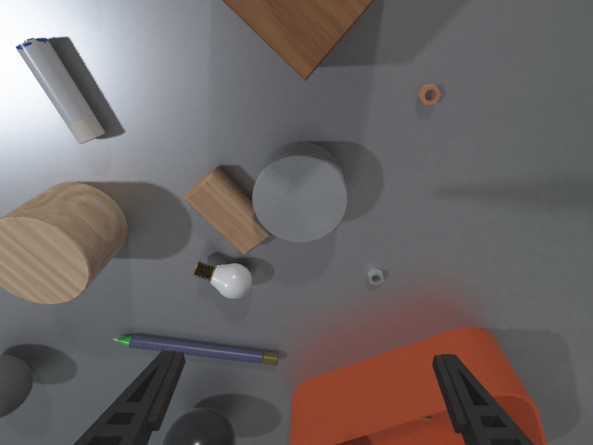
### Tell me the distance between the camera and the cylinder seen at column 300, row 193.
Roughly 0.200 m.

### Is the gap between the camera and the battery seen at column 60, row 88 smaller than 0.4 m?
yep

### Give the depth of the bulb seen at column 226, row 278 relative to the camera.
It's 0.236 m away.

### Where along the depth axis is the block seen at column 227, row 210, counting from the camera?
It's roughly 0.218 m from the lens.

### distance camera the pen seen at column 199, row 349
Estimated at 0.280 m.

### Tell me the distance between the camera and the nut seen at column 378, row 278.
The camera is 0.255 m from the nut seen at column 378, row 278.

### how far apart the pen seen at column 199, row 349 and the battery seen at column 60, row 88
It comes to 0.188 m.

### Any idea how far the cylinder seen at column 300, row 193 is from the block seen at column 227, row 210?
I'd say 0.047 m.

